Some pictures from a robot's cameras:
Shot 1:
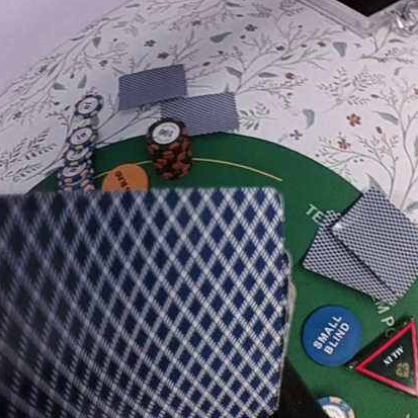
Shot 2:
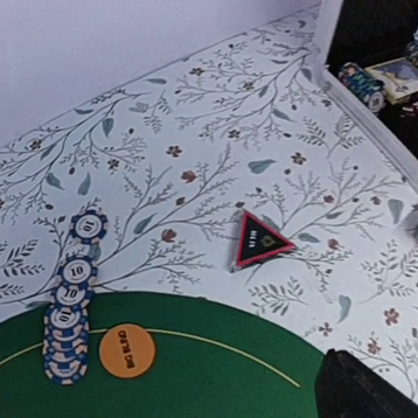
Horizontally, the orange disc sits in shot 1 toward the left.
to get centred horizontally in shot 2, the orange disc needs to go right.
